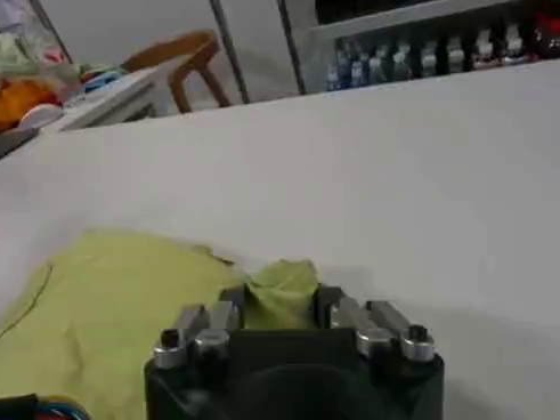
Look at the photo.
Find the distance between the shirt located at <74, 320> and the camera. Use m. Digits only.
0.26
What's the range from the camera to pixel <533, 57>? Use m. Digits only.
1.01
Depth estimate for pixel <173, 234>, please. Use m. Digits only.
0.34
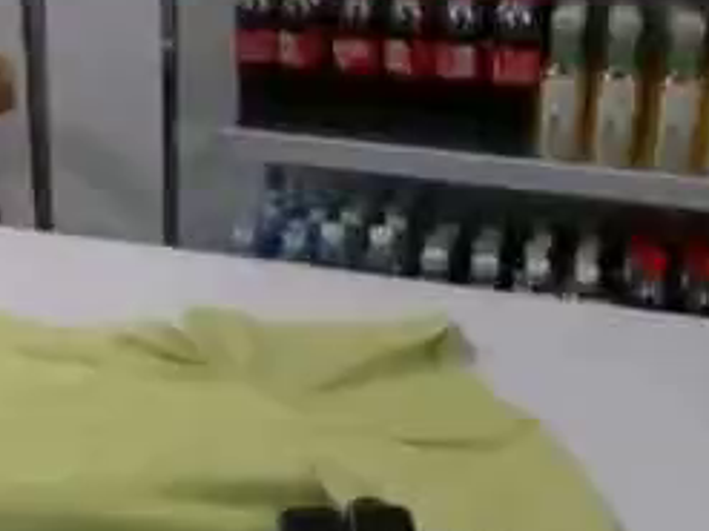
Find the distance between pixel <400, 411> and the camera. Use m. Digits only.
0.45
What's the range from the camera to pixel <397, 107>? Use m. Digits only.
1.37
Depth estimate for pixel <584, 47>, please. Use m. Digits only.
1.27
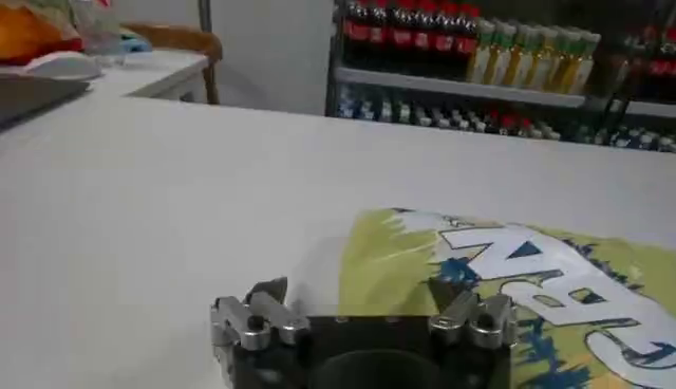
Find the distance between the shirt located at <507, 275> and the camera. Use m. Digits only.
0.22
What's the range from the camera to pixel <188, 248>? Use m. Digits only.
0.27
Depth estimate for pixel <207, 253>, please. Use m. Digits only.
0.26
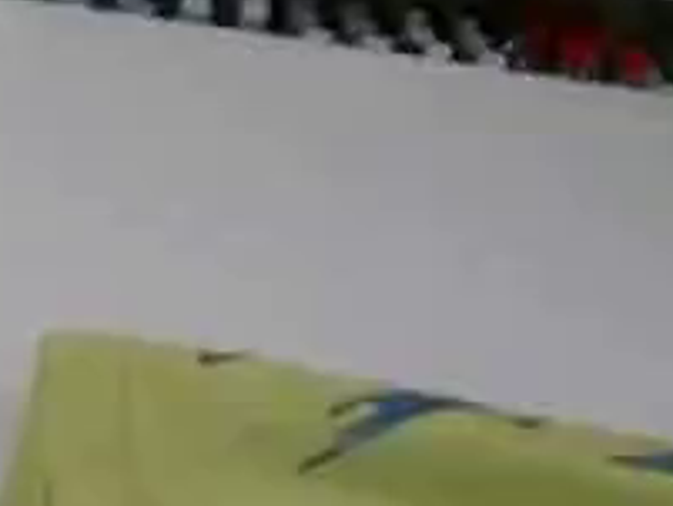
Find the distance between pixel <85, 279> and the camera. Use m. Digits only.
0.33
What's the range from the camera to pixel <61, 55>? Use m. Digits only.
0.50
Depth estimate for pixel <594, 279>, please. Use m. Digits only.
0.43
